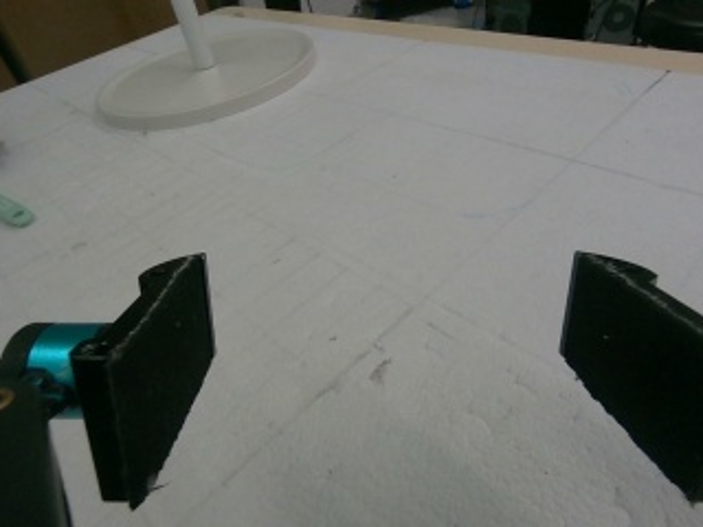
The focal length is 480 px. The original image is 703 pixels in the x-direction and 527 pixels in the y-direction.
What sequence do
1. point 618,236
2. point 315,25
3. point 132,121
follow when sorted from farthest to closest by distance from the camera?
point 315,25 > point 132,121 > point 618,236

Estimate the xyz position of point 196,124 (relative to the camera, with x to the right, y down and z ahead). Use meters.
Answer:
(-0.124, -0.111, 0.377)

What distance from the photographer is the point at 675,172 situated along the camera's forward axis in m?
0.23

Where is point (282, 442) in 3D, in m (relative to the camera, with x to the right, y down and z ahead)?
(-0.023, 0.059, 0.157)

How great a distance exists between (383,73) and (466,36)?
3.91 inches

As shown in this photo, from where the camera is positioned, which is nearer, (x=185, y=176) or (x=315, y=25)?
(x=185, y=176)

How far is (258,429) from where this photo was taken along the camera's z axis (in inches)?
6.38

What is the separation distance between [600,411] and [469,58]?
1.054 feet

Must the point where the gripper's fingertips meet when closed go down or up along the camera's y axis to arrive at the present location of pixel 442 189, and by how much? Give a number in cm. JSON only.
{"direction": "up", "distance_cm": 4.5}

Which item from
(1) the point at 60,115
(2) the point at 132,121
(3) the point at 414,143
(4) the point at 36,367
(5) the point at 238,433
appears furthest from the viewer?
(1) the point at 60,115

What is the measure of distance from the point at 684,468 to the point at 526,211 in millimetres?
170

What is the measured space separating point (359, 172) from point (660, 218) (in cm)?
15.1

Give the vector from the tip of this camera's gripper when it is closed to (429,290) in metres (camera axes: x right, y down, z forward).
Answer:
(0.027, 0.005, 0.086)

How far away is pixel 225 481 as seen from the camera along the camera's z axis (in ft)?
0.49

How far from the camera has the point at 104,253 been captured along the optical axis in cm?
25.9

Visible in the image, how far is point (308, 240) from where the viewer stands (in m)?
0.24

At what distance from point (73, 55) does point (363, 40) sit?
135.7 cm

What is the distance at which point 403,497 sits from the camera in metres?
0.14

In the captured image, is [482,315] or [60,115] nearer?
[482,315]

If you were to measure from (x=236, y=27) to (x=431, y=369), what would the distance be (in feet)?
1.88

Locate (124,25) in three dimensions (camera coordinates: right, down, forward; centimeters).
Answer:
(-71.6, -75.0, 147.1)

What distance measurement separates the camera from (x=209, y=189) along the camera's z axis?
29.3 centimetres

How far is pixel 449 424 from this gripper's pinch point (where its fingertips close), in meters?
0.07

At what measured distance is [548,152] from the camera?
263mm

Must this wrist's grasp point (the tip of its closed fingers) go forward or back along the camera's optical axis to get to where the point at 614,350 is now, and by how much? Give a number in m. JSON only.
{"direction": "back", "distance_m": 0.027}

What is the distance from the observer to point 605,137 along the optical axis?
0.870 feet

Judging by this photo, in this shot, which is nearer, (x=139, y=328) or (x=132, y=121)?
(x=139, y=328)
